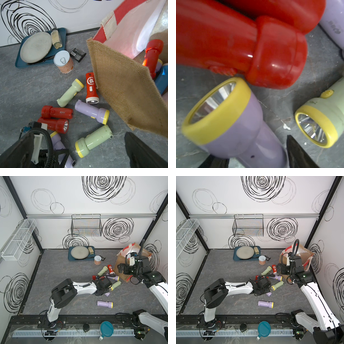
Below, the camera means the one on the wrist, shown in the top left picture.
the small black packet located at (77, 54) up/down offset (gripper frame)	Up: 0.2 cm.
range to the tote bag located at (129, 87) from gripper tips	16.1 cm.
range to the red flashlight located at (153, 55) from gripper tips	33.1 cm.
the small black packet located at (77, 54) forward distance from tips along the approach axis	39.9 cm.
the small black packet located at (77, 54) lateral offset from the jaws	Left: 1.3 cm.
